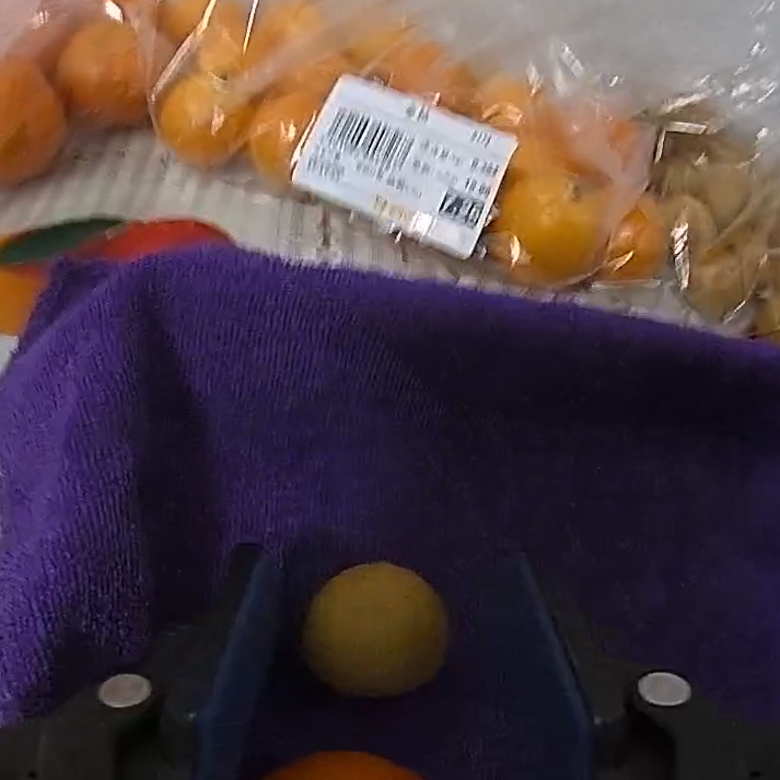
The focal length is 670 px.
Looking at this image, is the large orange at (6, 132) placed to the right or the left of the small yellow-green fruit at (376, 621)?
1: right
2: left
2
If the robot picked up the large orange at (6, 132), which horizontal direction would it need to carry it to reach the purple cloth at (777, 527)?
1: right
2: left
1
Is the small yellow-green fruit at (376, 621) less wide than 4.8 cm?
1: No
2: Yes
2
Hey, in this wrist-cam shot, is the large orange at (6, 132) down or up from the small yellow-green fruit at (376, 621)?
1: up
2: down
1
Compared with the small yellow-green fruit at (376, 621), is the purple cloth at (777, 527) closer to the camera or farther from it?
1: closer
2: farther
2
